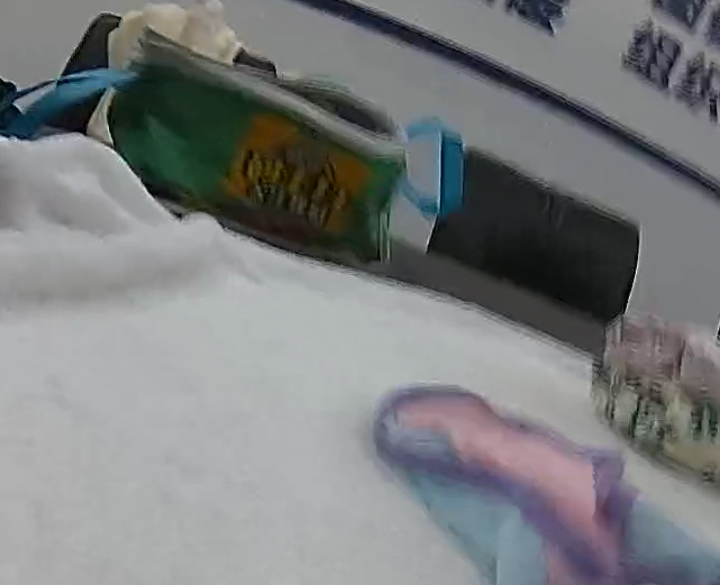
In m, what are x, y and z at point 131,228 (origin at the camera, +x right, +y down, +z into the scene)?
(-0.145, -0.046, 0.529)

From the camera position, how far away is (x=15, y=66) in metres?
2.537

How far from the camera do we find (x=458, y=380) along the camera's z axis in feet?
1.848

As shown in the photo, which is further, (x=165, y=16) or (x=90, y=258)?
(x=165, y=16)

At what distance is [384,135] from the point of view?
803mm

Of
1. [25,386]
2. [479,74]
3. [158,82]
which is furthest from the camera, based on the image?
[479,74]

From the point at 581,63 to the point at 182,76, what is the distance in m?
2.277

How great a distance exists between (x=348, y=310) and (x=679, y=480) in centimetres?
27.3

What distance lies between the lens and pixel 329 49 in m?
2.665

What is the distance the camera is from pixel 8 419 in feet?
0.920

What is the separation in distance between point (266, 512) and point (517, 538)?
0.099m

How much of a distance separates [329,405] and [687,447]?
29.5 cm

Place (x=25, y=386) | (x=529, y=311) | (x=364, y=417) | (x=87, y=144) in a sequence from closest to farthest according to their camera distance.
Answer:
(x=25, y=386) < (x=364, y=417) < (x=87, y=144) < (x=529, y=311)

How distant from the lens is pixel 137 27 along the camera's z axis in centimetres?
186.0

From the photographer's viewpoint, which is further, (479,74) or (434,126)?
(479,74)

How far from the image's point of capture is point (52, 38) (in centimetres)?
253.4

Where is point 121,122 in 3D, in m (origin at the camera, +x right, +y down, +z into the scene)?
(-0.231, -0.178, 0.799)

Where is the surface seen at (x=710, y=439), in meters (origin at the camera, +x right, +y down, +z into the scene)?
(0.256, 0.097, 0.567)

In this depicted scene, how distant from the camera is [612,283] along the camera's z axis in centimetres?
189.8

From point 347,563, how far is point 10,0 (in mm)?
2715

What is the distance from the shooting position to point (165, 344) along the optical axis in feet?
1.366

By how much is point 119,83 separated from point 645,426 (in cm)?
56.9

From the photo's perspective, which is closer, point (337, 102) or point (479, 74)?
point (337, 102)
